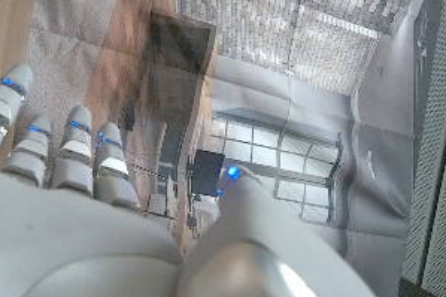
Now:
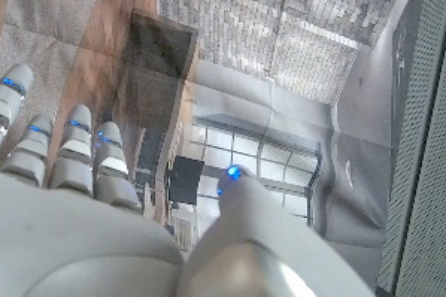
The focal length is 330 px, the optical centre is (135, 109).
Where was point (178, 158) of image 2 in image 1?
[199, 152]
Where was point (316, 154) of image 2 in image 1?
[337, 145]
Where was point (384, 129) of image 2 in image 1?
[406, 118]
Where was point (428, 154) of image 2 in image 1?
out of view
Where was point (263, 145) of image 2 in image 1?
[282, 137]
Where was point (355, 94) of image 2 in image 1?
[376, 84]
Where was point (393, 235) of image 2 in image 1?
[418, 225]
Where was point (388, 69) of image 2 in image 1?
[409, 58]
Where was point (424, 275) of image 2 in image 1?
out of view
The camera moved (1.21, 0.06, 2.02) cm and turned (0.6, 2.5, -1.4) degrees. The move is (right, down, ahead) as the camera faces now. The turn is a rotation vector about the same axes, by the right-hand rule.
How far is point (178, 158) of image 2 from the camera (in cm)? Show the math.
Match in image 1: (199, 152)
Lens distortion: small
Without the rotation = (199, 152) rotated by (-0.6, -2.5, 1.4) degrees = (183, 157)
Disparity in x = 183 - 178 = 5 px, too small to triangulate
Depth ~ 58.7 cm
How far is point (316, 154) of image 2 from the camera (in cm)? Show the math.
Match in image 1: (337, 145)
Lens distortion: small
Without the rotation = (337, 145) rotated by (-0.6, -2.5, 1.4) degrees = (317, 152)
Disparity in y = 152 - 154 = -2 px, too small to triangulate
Depth ~ 64.9 cm
